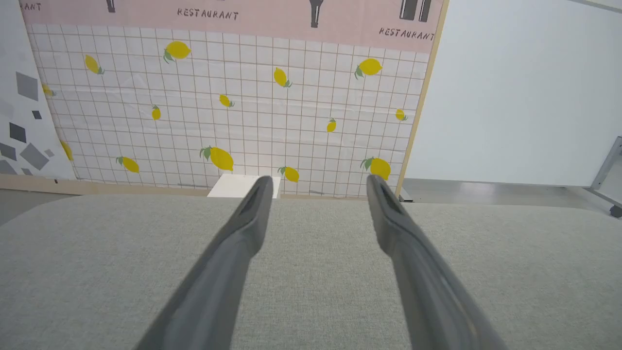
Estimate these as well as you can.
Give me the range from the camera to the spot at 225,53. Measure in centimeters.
Around 67.5 cm.

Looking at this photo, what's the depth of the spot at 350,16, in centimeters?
Depth: 64.5 cm.

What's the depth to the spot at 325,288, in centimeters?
The spot at 325,288 sits about 23.1 cm away.

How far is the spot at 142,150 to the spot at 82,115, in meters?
Best guess: 0.202 m.

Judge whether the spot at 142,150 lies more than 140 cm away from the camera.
No.

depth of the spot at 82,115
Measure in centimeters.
Around 73.4 cm.

